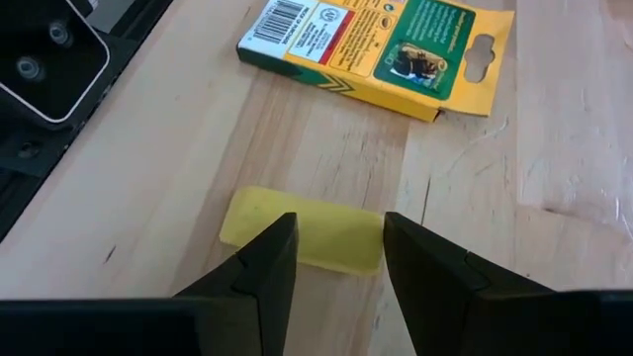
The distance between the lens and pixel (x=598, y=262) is 117 millimeters.
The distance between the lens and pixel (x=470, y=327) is 62 millimeters.
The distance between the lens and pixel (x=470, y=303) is 62 millimeters.
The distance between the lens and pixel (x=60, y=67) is 125 millimeters.
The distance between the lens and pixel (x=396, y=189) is 130 millimeters.
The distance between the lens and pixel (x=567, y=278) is 115 millimeters.
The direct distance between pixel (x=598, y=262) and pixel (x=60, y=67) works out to 216 millimeters.
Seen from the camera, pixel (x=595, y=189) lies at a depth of 129 millimeters.
